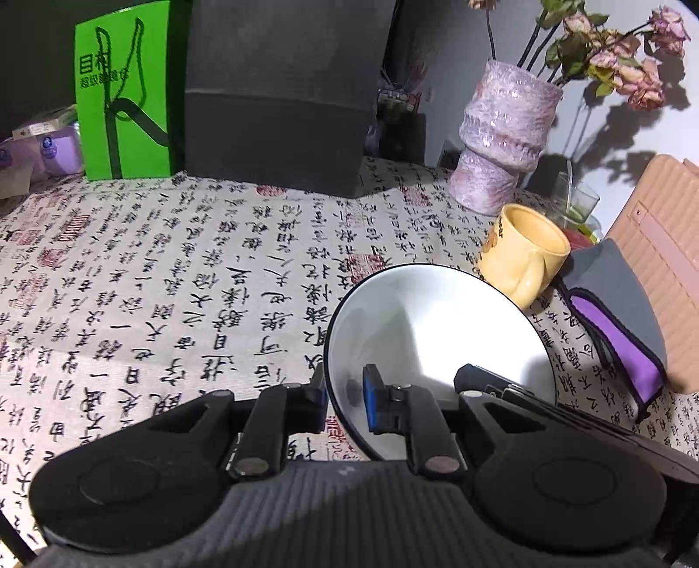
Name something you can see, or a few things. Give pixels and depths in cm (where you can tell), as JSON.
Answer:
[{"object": "dark box", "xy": [280, 96], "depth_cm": 35.1}, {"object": "pink board", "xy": [664, 227]}, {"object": "calligraphy-print tablecloth", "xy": [175, 284], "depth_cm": 28.6}, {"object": "green bag", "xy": [127, 92], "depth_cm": 32.1}]

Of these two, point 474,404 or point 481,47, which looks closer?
point 474,404

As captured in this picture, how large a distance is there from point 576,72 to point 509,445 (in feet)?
1.59

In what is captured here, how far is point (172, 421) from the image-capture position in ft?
0.24

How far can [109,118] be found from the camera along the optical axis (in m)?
0.34

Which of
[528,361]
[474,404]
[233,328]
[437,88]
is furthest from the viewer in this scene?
[437,88]

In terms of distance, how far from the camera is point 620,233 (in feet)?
1.27

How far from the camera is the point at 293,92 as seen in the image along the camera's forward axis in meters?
0.35

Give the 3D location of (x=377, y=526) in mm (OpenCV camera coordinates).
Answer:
(5, 40, 45)

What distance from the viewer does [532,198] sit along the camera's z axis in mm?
614

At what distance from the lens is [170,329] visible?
0.820 ft

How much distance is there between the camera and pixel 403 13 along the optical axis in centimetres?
203.7

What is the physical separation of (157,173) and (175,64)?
0.563ft

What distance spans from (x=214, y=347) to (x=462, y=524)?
0.24m

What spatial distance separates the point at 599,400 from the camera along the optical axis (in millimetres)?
263

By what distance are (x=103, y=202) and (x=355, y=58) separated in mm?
385

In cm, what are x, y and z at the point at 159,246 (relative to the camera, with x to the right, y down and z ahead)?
(-20.9, -5.0, 31.8)

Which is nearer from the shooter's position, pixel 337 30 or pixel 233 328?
pixel 233 328
